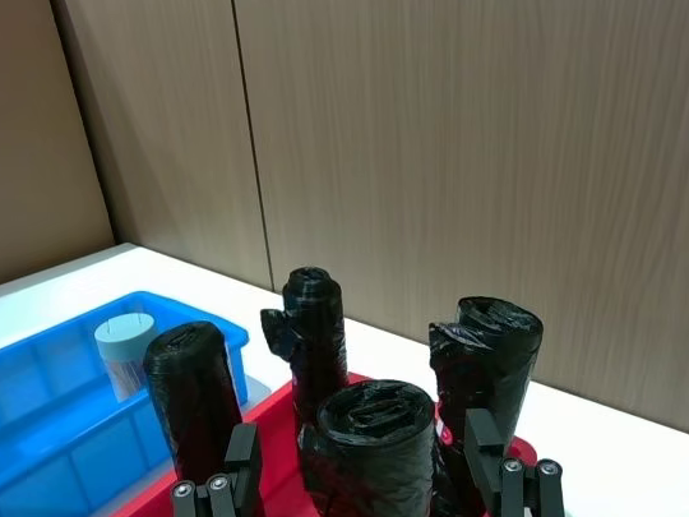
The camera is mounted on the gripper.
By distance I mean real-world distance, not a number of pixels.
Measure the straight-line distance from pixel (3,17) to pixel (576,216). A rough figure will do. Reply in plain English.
The actual distance between pixel (3,17) and pixel (576,216) is close to 805 mm.
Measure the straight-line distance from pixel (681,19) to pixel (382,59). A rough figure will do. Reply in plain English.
The actual distance between pixel (681,19) and pixel (382,59) is close to 230 mm.
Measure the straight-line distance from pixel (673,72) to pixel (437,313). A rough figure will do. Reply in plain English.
The actual distance between pixel (673,72) and pixel (437,313) is close to 285 mm.
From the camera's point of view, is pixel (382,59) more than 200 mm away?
yep
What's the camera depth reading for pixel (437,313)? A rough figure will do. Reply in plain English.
Pixel (437,313) appears at a camera distance of 512 mm.
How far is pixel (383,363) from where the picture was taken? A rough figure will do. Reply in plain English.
In camera coordinates, pixel (383,363) has a depth of 514 mm.
